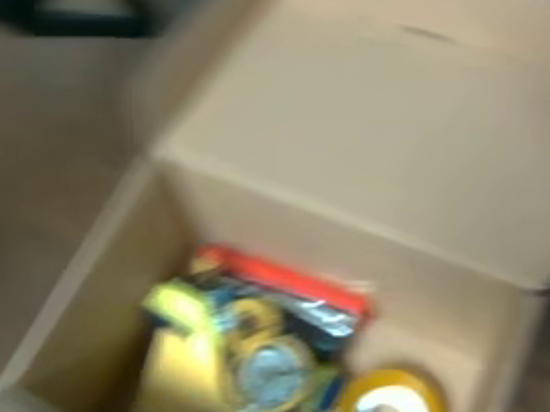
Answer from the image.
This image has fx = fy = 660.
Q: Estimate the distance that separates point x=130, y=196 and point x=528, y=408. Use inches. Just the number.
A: 9.2
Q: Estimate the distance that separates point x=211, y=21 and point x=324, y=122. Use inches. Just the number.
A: 3.1
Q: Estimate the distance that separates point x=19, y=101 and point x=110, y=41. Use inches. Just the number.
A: 3.2
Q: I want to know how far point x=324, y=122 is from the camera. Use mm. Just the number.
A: 328
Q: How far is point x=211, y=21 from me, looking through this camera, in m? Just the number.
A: 0.344
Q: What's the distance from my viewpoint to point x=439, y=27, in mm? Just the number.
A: 353
